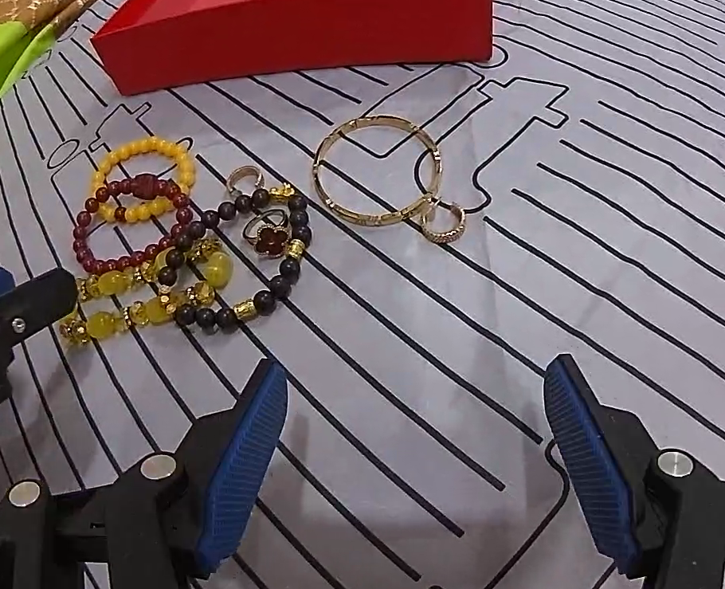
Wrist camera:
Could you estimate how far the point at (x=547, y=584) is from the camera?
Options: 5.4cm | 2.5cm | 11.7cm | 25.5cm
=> 11.7cm
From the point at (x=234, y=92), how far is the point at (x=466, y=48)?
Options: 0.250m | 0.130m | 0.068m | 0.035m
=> 0.130m
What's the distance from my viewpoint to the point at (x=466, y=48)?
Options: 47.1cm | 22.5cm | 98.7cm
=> 22.5cm
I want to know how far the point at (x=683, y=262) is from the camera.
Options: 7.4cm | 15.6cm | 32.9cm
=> 15.6cm
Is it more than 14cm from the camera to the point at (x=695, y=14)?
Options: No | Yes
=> Yes
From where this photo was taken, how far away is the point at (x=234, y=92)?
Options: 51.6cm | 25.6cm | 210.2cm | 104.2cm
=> 25.6cm
